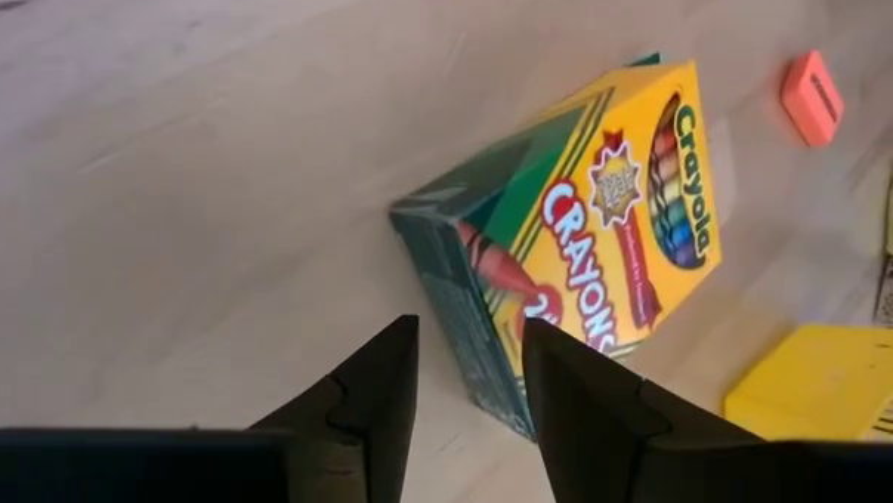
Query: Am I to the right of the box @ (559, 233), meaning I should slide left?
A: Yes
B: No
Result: B
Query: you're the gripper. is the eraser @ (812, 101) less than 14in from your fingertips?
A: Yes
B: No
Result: A
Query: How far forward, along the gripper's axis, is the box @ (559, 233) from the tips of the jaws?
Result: 0.8in
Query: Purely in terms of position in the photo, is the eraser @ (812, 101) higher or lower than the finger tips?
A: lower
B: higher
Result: B
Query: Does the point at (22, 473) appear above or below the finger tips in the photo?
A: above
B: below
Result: B
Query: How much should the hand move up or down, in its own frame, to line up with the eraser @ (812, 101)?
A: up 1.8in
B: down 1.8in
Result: A
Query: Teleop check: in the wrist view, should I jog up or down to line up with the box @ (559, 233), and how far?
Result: up 0.7in
